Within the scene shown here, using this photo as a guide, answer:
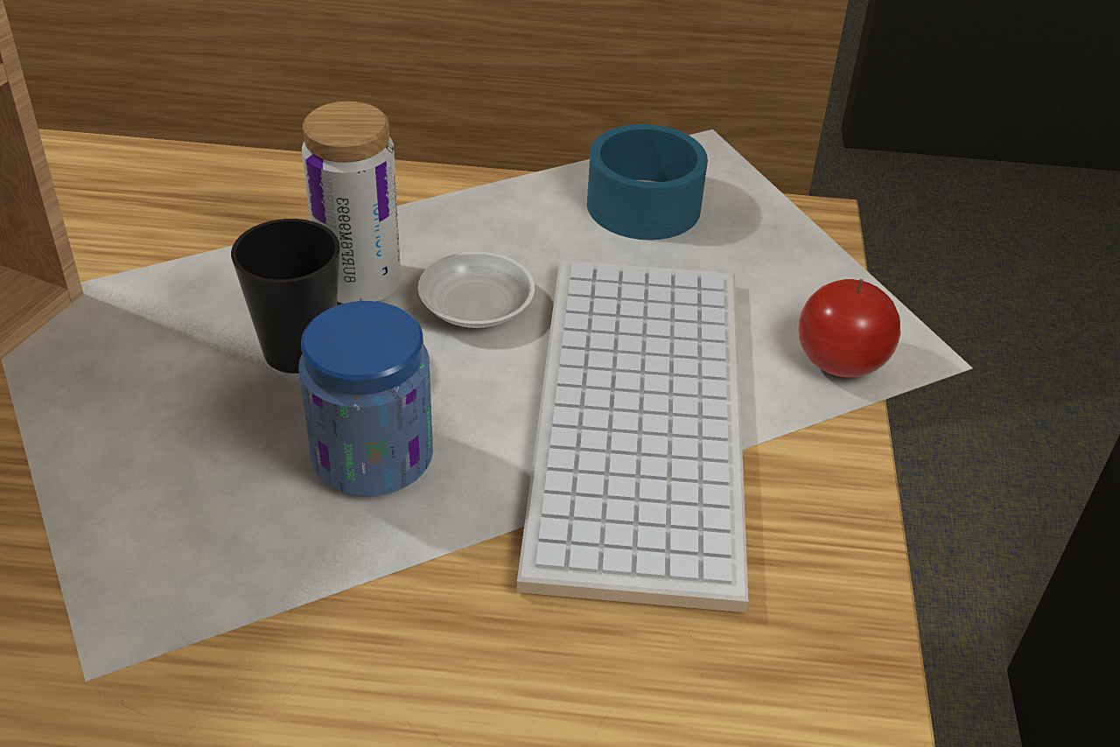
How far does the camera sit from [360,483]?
0.747m

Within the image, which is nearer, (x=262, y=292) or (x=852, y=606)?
(x=852, y=606)

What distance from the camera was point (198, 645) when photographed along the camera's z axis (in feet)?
2.227

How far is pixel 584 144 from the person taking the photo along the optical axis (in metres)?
1.377

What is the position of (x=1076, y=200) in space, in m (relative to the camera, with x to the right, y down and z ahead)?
(0.896, -0.300, 2.170)

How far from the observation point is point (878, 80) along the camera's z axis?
217.0 centimetres

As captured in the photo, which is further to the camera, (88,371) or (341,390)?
(88,371)

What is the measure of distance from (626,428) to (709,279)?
170mm

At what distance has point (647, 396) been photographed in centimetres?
81.4

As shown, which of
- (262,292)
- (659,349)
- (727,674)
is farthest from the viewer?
(659,349)

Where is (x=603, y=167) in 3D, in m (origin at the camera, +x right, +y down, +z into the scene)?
(0.033, -0.157, 0.957)

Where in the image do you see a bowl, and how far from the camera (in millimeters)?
(476, 289), 911 millimeters

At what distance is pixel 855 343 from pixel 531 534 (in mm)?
255

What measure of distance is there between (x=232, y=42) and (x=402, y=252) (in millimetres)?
521

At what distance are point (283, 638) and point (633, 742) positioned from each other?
198mm

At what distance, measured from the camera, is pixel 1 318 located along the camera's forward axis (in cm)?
85.3

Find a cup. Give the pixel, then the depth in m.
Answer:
(286, 298), 0.788 m

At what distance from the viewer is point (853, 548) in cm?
74.8

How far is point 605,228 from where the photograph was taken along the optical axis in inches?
38.53
